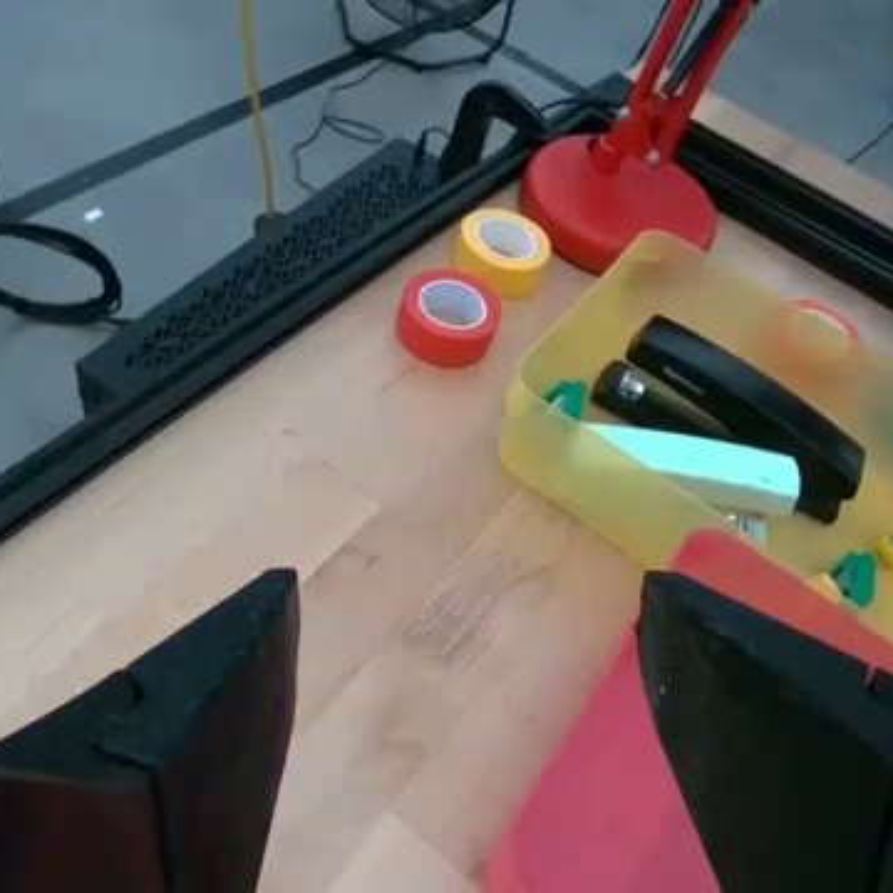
the red roll at (450,311) - width ... 0.06 metres
more distant of the black stapler at (765,417) / the yellow roll at (499,249) ... The yellow roll
depth to the red roll at (450,311) ... 0.50 metres
